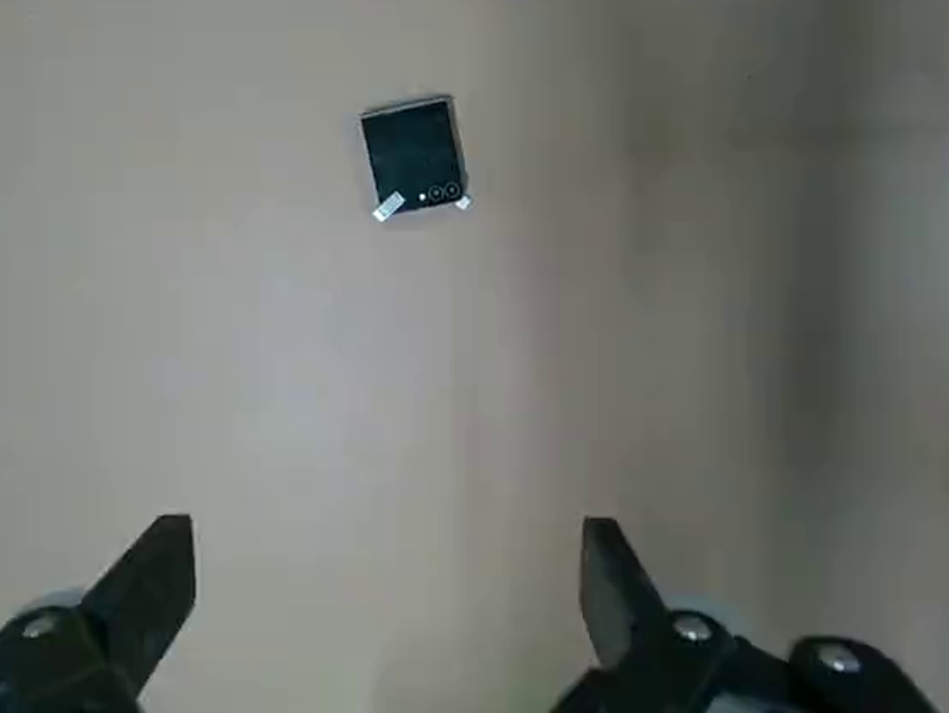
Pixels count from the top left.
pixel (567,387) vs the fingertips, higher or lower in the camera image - higher
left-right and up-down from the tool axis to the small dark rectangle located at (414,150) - left: 0.3 inches and up: 5.2 inches
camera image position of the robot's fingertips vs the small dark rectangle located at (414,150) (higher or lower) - lower
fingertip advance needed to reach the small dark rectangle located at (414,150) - 15.8 inches
